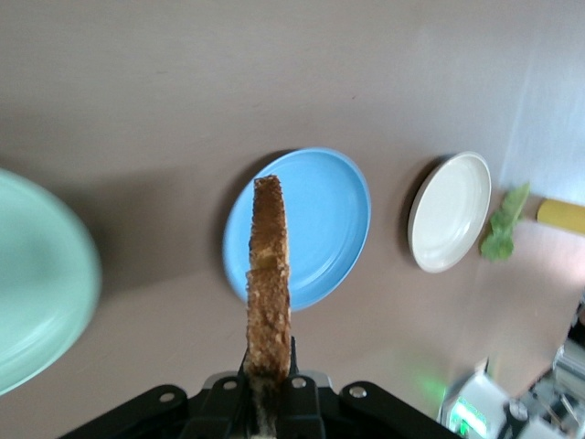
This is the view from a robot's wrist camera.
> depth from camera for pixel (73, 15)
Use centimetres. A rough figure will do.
26 centimetres
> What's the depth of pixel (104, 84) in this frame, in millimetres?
282 millimetres
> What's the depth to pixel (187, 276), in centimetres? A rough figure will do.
38 centimetres
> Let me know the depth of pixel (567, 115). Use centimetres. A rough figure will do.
73 centimetres
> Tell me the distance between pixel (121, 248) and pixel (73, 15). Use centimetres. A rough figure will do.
19 centimetres
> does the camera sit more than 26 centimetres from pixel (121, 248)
yes
